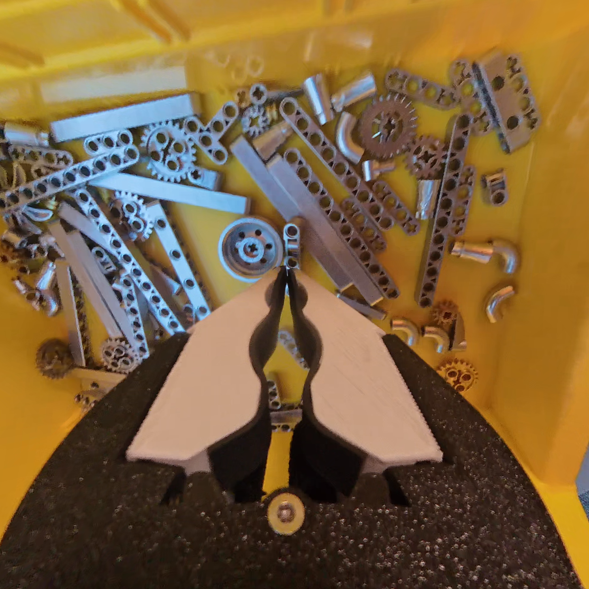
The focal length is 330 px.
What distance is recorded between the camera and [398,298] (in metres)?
0.174

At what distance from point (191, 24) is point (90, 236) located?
0.115 meters

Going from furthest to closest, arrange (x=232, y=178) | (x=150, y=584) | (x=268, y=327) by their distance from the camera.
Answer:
1. (x=232, y=178)
2. (x=268, y=327)
3. (x=150, y=584)

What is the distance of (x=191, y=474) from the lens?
0.200ft

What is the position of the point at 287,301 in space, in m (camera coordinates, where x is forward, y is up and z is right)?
(0.174, -0.005, -0.004)

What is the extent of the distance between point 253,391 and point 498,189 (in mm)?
141

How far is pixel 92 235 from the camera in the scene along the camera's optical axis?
16.6 cm

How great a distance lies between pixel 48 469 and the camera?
60 millimetres

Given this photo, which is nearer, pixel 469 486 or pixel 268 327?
pixel 469 486

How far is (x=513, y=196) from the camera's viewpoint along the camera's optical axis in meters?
0.152

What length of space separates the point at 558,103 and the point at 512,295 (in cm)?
8.2

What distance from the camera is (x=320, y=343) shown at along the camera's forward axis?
0.094 meters

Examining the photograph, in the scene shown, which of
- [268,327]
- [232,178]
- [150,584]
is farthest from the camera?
[232,178]

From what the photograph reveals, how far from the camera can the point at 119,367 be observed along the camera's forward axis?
0.198 m

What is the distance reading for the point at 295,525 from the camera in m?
0.050

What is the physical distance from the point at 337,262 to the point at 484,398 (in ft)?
0.417

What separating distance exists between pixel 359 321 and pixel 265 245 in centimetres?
7.3

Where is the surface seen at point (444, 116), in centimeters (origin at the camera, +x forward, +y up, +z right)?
(14.3, 7.5, 6.4)

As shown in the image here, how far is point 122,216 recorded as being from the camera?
0.161 m

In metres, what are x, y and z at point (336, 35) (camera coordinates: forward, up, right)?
(0.108, 0.082, 0.014)

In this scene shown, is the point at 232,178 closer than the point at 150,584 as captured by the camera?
No

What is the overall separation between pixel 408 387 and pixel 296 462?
129 millimetres
